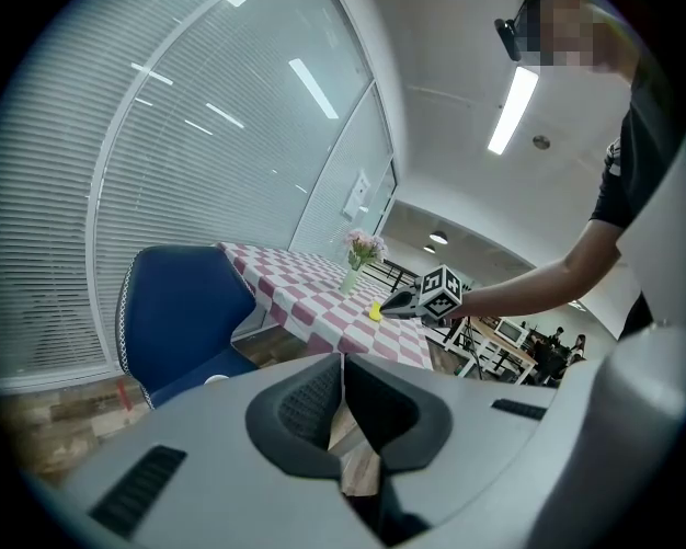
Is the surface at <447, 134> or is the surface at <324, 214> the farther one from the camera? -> The surface at <447, 134>.
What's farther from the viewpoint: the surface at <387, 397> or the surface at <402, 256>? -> The surface at <402, 256>.
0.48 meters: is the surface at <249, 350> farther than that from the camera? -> Yes.
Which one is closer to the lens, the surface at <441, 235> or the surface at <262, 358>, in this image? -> The surface at <262, 358>.
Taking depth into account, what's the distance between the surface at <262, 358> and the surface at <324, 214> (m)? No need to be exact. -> Approximately 1.3 meters.
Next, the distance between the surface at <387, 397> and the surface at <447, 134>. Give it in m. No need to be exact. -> Approximately 3.7 meters.
